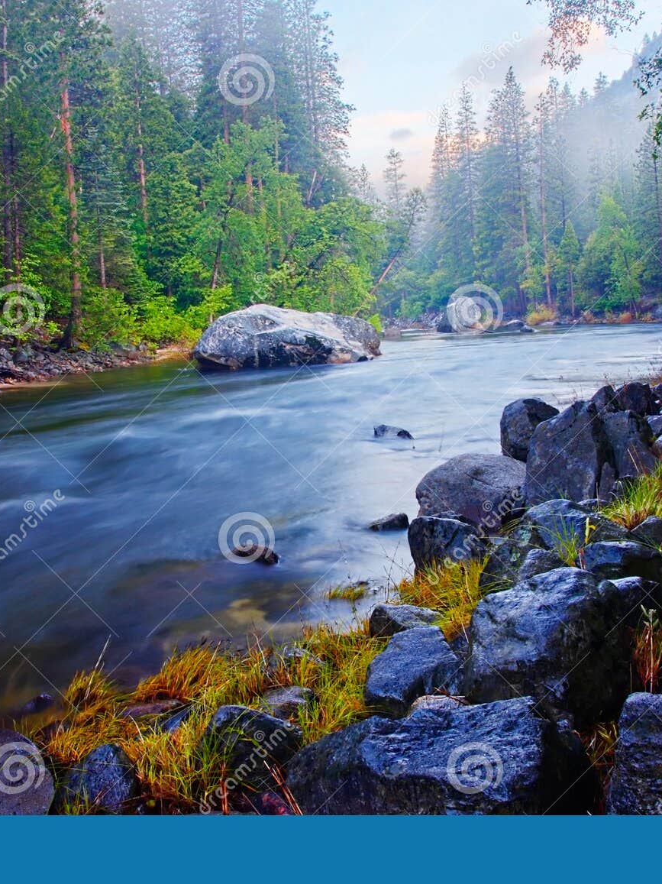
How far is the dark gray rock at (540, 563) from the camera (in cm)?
382.4
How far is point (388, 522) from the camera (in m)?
6.957
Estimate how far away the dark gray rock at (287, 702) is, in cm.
350.2
